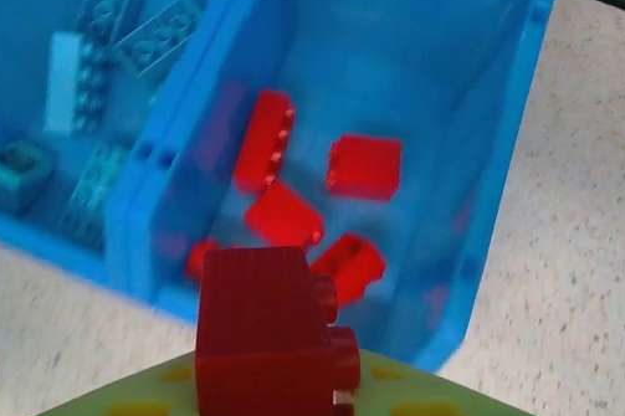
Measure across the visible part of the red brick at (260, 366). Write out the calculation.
Real size ~ 2.4 cm
Endpoints: (195, 366), (359, 366)
Size in the image = 359 - 195 = 164 px
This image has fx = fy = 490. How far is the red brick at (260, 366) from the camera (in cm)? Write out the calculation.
Distance from the camera = focal length * real size / size in the image = 490 * 2.4 / 164 = 7.2 cm
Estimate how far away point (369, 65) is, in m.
0.356
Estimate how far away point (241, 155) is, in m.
0.306
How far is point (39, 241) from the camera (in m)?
0.270
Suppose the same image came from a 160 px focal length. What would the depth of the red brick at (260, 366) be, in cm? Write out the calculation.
Distance from the camera = focal length * real size / size in the image = 160 * 2.4 / 164 = 2.3 cm
